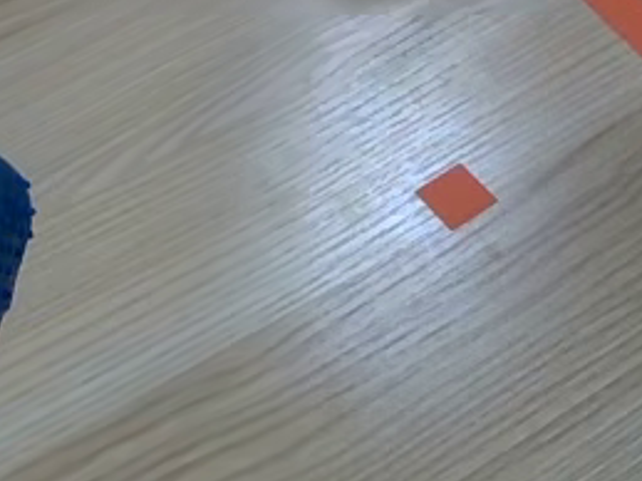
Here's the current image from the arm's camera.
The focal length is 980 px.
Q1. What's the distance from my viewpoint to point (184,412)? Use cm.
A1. 31.0 cm from the camera.

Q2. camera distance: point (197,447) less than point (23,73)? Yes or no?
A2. Yes

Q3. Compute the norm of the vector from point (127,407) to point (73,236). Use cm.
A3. It's about 6.6 cm.

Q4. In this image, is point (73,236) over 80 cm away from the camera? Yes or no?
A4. No

